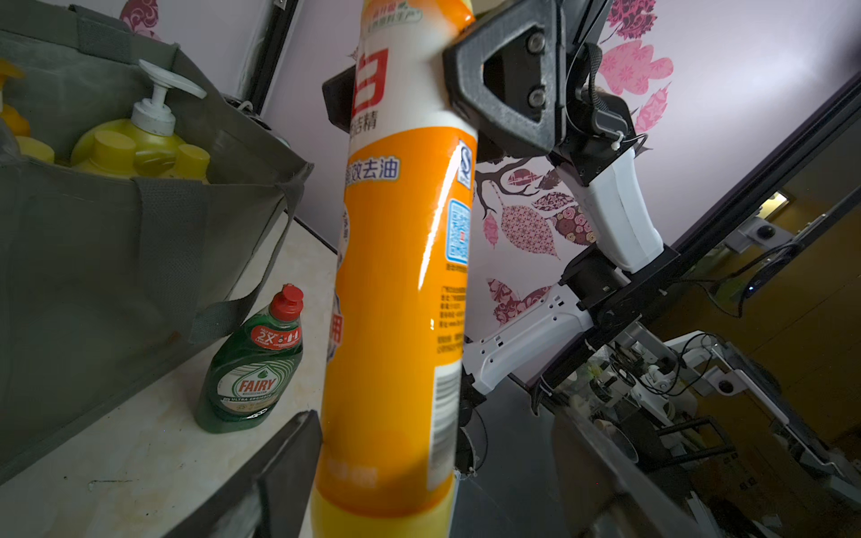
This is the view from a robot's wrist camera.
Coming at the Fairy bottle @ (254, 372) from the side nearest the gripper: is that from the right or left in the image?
right
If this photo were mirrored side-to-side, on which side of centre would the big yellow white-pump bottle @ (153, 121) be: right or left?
right
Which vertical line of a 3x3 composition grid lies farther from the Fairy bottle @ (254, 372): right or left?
right
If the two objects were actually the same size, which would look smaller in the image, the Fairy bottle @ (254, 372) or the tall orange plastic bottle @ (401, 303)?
the Fairy bottle
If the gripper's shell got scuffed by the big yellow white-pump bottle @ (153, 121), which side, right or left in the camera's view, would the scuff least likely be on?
right
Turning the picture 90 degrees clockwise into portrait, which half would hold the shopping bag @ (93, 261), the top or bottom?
top
